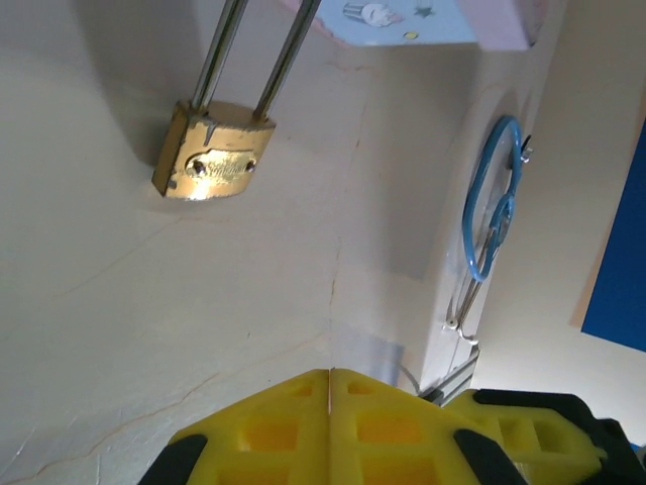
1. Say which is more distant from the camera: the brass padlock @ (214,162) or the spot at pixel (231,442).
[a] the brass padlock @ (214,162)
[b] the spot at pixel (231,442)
[a] the brass padlock @ (214,162)
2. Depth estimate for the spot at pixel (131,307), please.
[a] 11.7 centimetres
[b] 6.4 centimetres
[a] 11.7 centimetres
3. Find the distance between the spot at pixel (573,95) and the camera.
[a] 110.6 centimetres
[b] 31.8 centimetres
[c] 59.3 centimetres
[c] 59.3 centimetres
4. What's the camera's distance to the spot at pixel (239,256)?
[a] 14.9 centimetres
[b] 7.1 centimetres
[a] 14.9 centimetres
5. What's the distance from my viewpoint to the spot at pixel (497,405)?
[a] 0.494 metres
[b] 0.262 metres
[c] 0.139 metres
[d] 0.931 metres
[c] 0.139 metres
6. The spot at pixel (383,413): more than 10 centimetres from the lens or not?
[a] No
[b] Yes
[a] No
